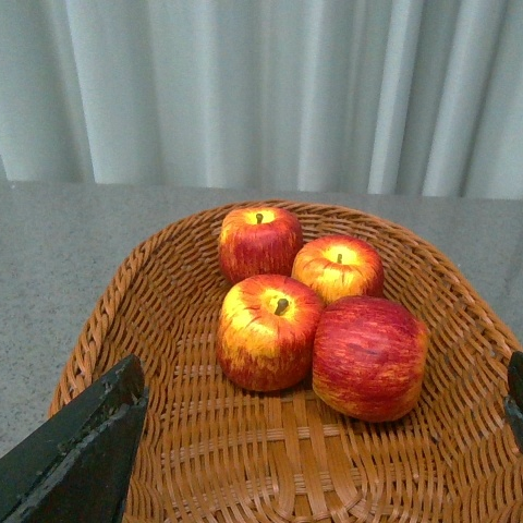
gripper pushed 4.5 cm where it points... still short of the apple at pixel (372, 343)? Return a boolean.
true

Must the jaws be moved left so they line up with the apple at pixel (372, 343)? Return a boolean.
false

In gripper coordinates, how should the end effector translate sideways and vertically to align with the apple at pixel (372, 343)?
3.8 cm right, 7.9 cm down

